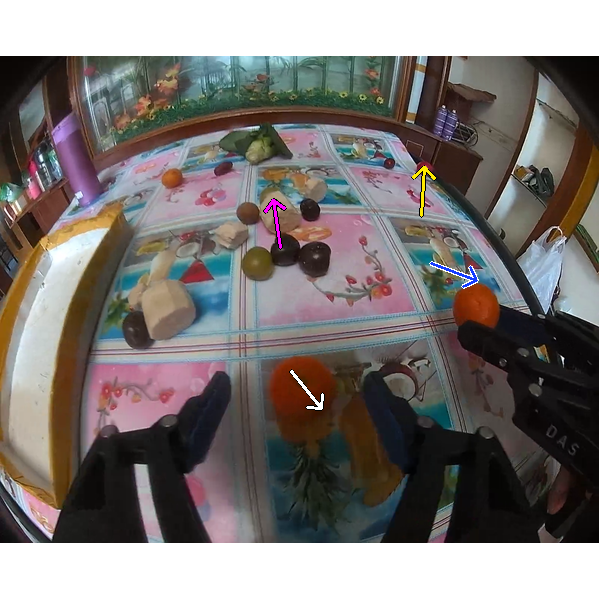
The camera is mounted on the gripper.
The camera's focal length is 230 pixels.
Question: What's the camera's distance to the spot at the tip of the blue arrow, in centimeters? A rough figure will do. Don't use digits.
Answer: Nineteen centimetres

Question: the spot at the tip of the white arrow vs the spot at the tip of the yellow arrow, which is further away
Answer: The spot at the tip of the yellow arrow

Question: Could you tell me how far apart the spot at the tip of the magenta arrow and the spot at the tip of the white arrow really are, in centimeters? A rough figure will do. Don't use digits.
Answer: Seventeen centimetres

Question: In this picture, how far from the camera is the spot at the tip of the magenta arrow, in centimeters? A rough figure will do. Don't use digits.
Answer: Nineteen centimetres

